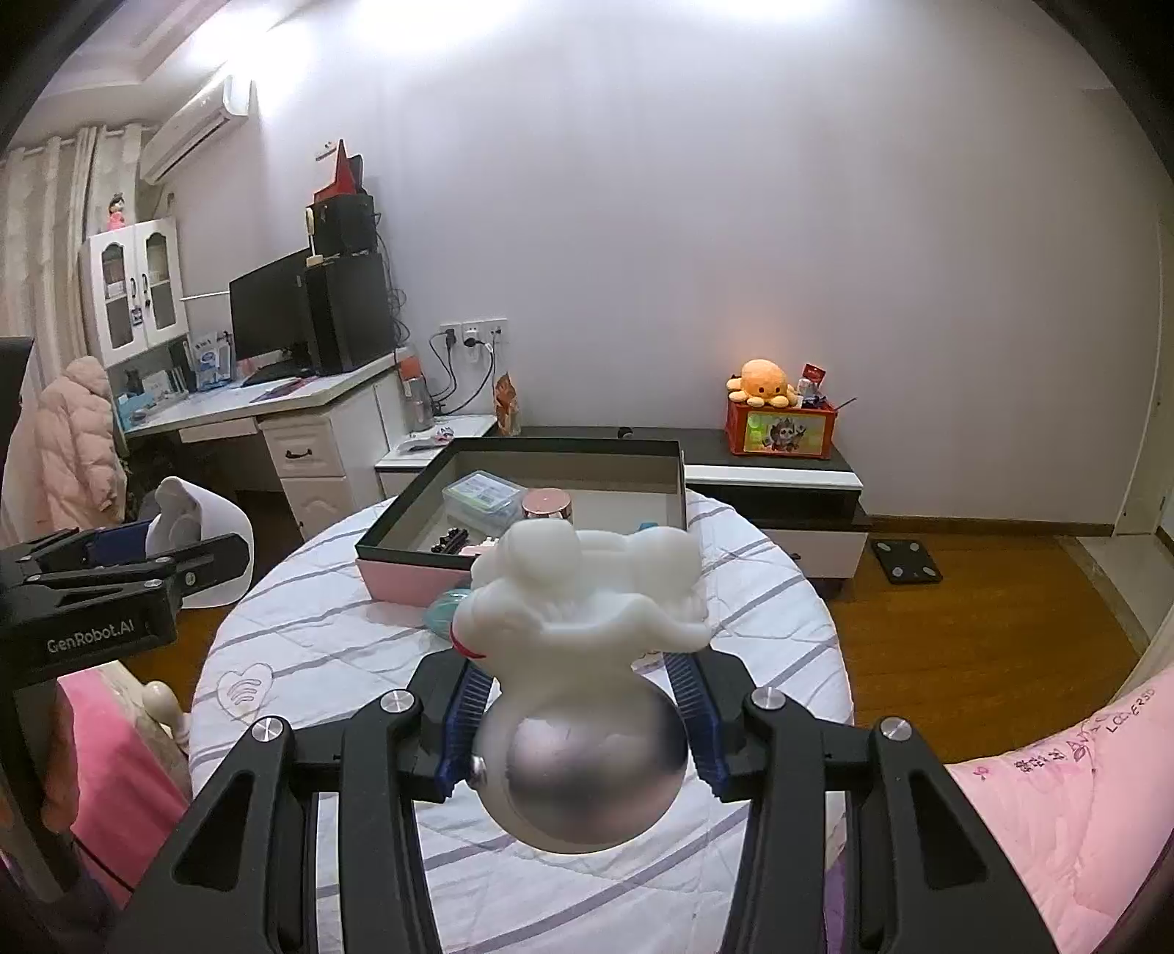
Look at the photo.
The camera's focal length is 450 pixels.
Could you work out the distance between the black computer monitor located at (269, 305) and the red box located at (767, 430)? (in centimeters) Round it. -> around 182 centimeters
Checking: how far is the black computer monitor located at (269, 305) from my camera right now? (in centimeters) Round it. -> around 131 centimeters
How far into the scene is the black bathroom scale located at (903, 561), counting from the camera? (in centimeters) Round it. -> around 135 centimeters
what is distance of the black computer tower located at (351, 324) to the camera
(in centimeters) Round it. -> around 120 centimeters
